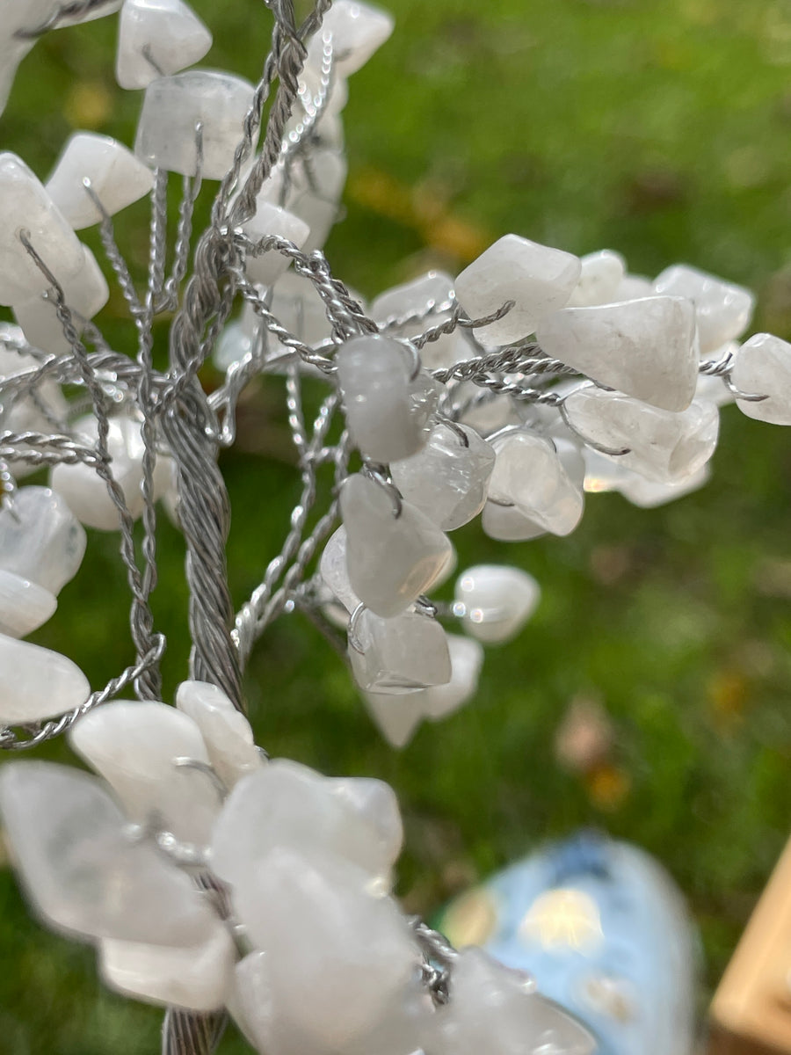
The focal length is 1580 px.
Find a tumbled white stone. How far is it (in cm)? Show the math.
Position in the image: (325, 943)
Edges: (268, 853), (375, 1022)
Apparent size = √((375 - 268)² + (1022 - 853)²) = 200 px
Real size ≈ 1.0 cm
Distance from the camera = focal length × real size / apparent size = 1580 × 1.0 / 200 = 7.9 cm
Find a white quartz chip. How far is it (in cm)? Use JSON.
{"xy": [631, 347], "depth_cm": 9.6}
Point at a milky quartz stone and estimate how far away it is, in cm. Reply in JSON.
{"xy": [304, 822], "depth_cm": 8.2}
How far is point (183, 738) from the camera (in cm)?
9.2
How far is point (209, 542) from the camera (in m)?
0.110
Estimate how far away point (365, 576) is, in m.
0.092
